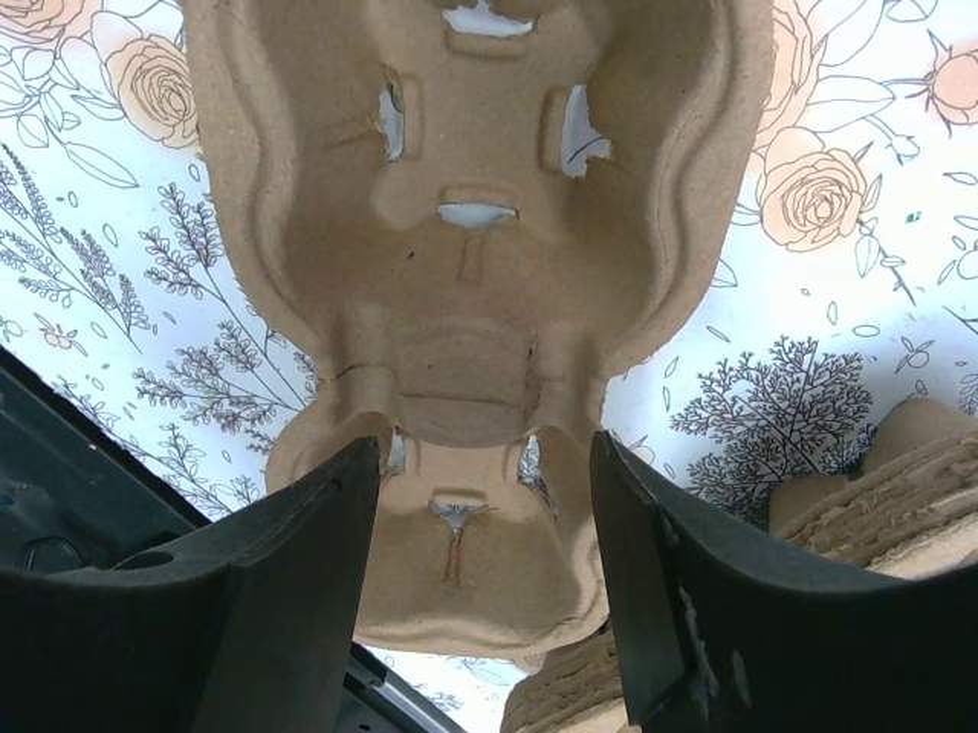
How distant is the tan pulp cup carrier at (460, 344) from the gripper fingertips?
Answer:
2.7 cm.
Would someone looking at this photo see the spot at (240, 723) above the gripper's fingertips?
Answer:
No.
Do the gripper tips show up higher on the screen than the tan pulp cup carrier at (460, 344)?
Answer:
No.
